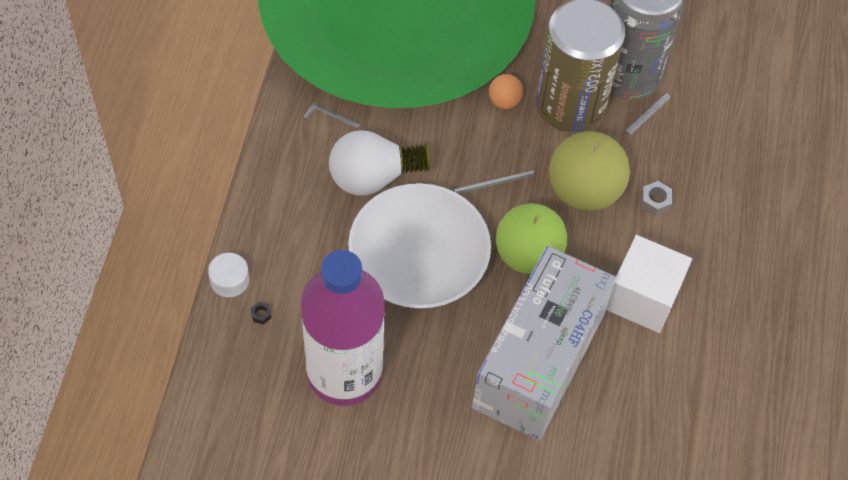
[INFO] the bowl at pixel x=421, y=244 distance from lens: 1.28 m.
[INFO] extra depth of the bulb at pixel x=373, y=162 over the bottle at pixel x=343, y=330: 0.17 m.
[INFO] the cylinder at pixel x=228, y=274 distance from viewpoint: 1.24 m.
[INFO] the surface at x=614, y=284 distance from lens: 1.22 m.
